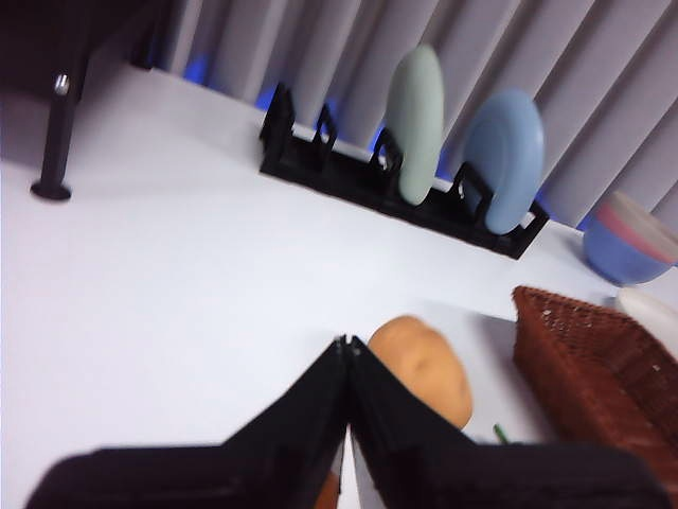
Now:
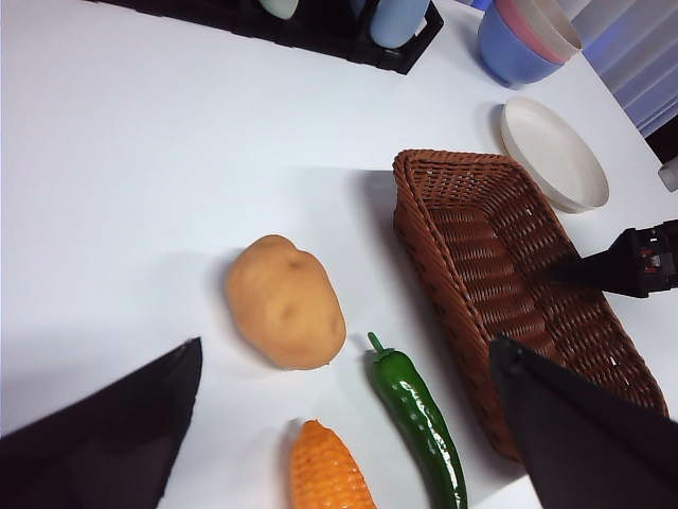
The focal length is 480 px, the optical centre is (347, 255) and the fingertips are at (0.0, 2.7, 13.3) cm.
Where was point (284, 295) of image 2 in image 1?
[418, 351]
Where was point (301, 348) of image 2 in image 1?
[432, 398]
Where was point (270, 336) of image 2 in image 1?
[407, 380]
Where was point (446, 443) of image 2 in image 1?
out of view
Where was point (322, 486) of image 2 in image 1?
out of view
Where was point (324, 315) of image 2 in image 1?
[454, 376]
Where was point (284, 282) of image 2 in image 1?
[418, 341]
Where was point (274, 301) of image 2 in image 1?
[410, 354]
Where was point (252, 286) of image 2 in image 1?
[391, 342]
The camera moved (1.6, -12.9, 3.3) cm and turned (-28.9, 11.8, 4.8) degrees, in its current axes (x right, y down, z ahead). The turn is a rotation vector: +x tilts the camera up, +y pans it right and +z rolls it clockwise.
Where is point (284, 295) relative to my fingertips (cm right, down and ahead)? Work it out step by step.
Same point in image 1: (418, 351)
Lens distortion: small
Corrected for the turn = (418, 351) rotated by (28.9, -11.8, -4.8) degrees = (315, 100)
Shift in y = 100 - 295 = -195 px
Pixels from centre = 100 - 255 = -155 px
Depth = (focal length * move down - pixels from centre * move ahead) / shift = (480 * (-12.9) - (-155) * 3.3) / (-195) = (-6192 - (-511.5)) / (-195) = -5680.5 / (-195) = 29.1 cm
Right of the camera = (x - centre x) * depth / focal length = (284 - 347) * 29.1 / 480 = -3.8 cm
Down from the camera = (y - centre y) * depth / focal length = (295 - 255) * 29.1 / 480 = 2.4 cm
Offset = (right, down, depth) - fingertips = (-3.8, 2.4, 29.1) - (0.0, 2.7, 13.3) = (-3.8, -0.3, 15.8) cm
Would the fingertips close on that exact spot? no
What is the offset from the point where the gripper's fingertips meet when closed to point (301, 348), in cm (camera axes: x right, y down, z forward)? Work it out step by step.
Same point in image 1: (432, 398)
Lens distortion: small
Corrected for the turn = (432, 398) rotated by (28.9, -11.8, -4.8) degrees = (331, 146)
Shift in y = 146 - 348 = -202 px
Pixels from centre = 146 - 255 = -109 px
Depth = (focal length * move down - pixels from centre * move ahead) / shift = (480 * (-12.9) - (-109) * 3.3) / (-202) = (-6192 - (-359.7)) / (-202) = -5832.3 / (-202) = 28.9 cm
Right of the camera = (x - centre x) * depth / focal length = (301 - 347) * 28.9 / 480 = -2.8 cm
Down from the camera = (y - centre y) * depth / focal length = (348 - 255) * 28.9 / 480 = 5.6 cm
Offset = (right, down, depth) - fingertips = (-2.8, 5.6, 28.9) - (0.0, 2.7, 13.3) = (-2.8, 2.9, 15.6) cm
Would the fingertips close on that exact spot? no
